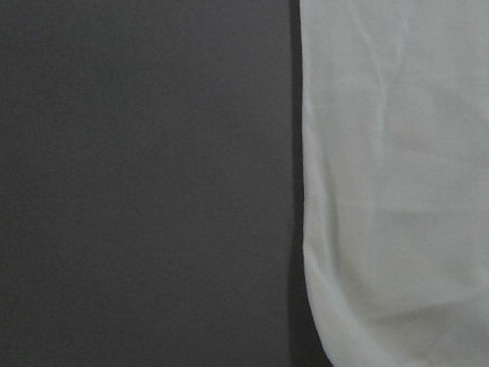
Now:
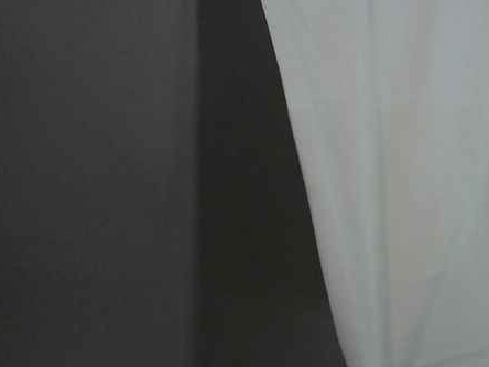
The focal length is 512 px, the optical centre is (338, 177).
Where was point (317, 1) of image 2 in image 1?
out of view
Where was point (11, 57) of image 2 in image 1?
out of view
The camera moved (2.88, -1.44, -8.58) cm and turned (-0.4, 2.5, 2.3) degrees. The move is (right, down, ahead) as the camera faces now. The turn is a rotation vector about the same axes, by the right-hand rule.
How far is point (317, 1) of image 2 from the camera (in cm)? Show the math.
Same point in image 1: out of view, so can't triangulate
Depth by eye ~ 25.6 cm
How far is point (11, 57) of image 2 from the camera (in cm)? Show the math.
Same point in image 1: out of view, so can't triangulate
Depth by eye ~ 24.4 cm
